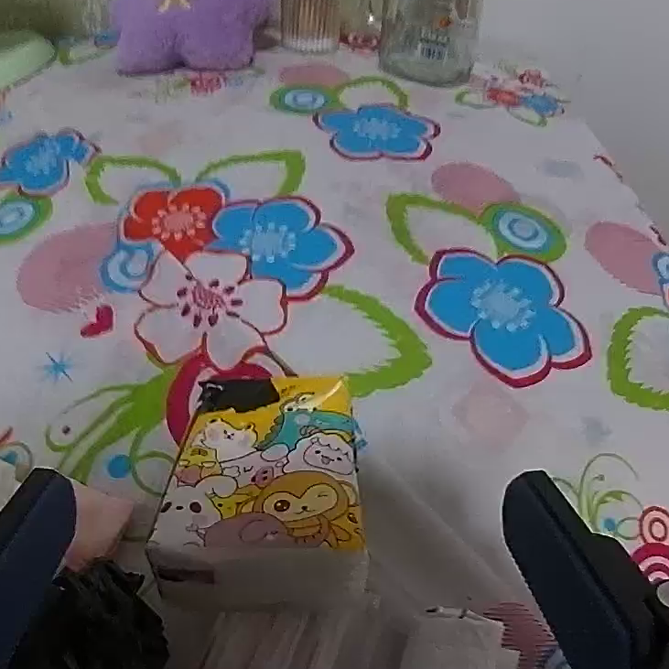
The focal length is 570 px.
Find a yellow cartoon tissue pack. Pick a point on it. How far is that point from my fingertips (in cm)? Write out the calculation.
Where the fingertips would meet: pixel (293, 476), depth ≈ 12.9 cm
Yellow cartoon tissue pack: pixel (266, 481), depth ≈ 13.5 cm
Forward = object depth - fingertip depth = 13.5 - 12.9 = 0.6 cm
Right of the fingertips ≈ -0.7 cm
Down from the fingertips ≈ 0.3 cm
Straight-line distance = √(forward² + right² + down²) = √(0.6² + (-0.7)² + 0.3²) = 1.0 cm
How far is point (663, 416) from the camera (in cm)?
19.4
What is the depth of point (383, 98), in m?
0.394
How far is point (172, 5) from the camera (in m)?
0.394
